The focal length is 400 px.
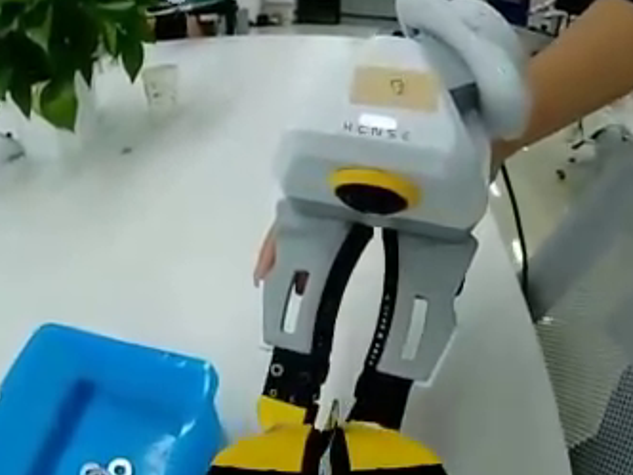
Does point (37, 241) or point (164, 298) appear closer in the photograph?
point (164, 298)

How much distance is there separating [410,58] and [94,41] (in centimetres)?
51.0

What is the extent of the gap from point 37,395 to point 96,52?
469 millimetres

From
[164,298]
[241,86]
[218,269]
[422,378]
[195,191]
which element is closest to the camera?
[422,378]

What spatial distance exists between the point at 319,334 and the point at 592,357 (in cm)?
24.5

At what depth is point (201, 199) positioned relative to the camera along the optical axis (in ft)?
1.403

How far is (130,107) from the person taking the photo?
71.6 centimetres

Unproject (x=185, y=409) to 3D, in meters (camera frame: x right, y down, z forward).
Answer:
(-0.077, 0.100, 0.212)

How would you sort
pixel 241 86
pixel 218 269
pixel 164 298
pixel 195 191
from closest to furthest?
pixel 164 298 → pixel 218 269 → pixel 195 191 → pixel 241 86

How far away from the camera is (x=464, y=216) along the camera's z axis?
0.129m

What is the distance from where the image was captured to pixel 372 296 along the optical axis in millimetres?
313

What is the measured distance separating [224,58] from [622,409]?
121.5cm

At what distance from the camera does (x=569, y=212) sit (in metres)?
0.305

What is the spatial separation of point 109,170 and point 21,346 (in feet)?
0.989

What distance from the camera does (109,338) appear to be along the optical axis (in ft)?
0.660

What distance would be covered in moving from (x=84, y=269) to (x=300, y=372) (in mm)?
265

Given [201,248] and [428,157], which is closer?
[428,157]

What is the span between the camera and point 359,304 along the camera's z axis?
0.305m

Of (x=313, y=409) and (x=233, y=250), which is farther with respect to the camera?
(x=233, y=250)

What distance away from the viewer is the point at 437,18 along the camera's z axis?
0.111 metres

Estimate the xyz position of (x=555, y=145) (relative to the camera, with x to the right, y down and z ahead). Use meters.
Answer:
(1.946, -0.756, 2.814)

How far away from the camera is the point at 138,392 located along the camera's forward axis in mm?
216

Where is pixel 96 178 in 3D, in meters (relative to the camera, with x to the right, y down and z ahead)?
(-0.289, -0.078, 0.469)
